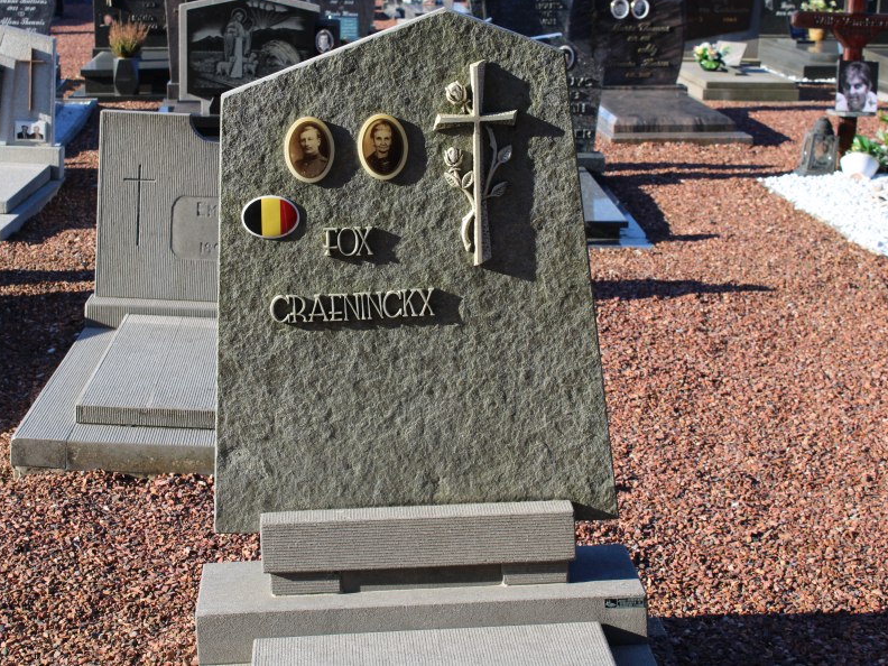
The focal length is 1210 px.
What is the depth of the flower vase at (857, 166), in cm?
1060.2
